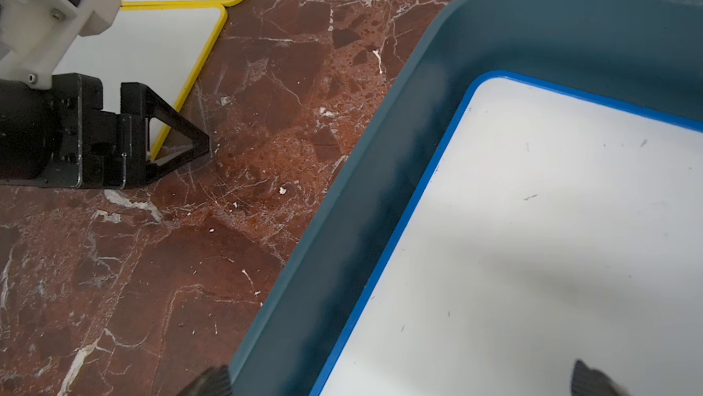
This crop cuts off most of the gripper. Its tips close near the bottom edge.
the storage box at column 613, row 31 horizontal side vs hand	right
fingertip-to-blue-rimmed whiteboard at column 613, row 274 distance	14.0 cm
Cam-frame end effector up/down to face the storage box at column 613, row 31	up
depth to the storage box at column 613, row 31	20.0 cm
